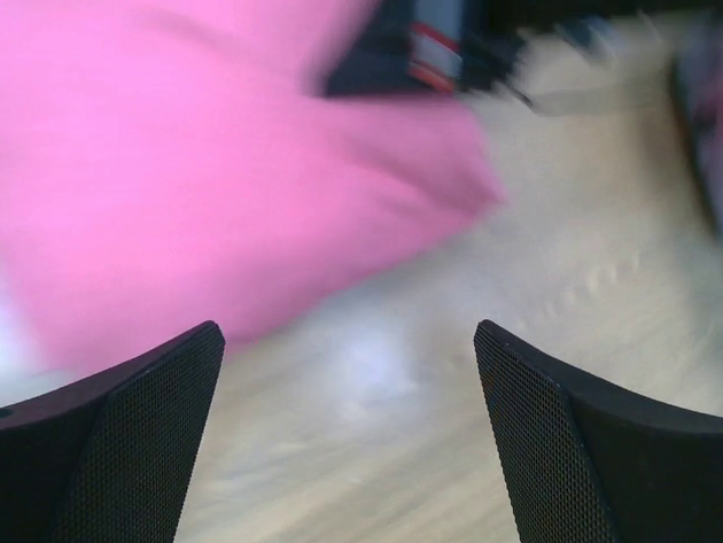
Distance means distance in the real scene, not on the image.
Let me check the distance from pixel (47, 468) to pixel (393, 303).
about 23.2 cm

Pixel (419, 233) from pixel (550, 369), distance?
about 20.2 cm

Let me check the distance from pixel (669, 191) to pixel (54, 115).
about 43.6 cm

